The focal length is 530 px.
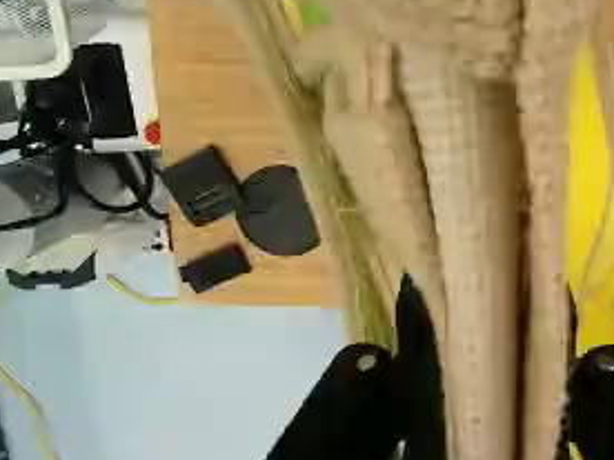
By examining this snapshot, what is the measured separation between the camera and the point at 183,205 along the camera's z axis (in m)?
0.568

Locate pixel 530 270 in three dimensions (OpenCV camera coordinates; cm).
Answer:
(3.3, 0.7, 7.8)

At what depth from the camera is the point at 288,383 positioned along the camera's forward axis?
1512 millimetres

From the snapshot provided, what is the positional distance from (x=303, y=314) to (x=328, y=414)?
4.308 ft

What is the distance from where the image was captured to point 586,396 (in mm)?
117

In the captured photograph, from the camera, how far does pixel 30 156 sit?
88.7 centimetres

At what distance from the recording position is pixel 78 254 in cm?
85.3

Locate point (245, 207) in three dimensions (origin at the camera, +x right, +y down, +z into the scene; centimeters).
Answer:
(-5.4, -2.3, 55.6)

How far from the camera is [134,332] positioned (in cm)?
157.7

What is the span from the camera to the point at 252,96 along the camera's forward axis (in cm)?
51.5

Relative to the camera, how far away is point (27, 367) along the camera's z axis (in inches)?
67.09

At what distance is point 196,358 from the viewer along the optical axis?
1558 mm

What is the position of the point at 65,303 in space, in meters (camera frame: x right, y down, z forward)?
(-0.558, 0.162, 1.596)

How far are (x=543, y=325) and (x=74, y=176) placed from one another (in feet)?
2.611

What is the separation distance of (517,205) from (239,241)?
0.509 m

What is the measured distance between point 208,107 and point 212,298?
0.632 feet

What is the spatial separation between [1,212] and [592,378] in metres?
0.724

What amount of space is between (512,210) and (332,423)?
0.067 m
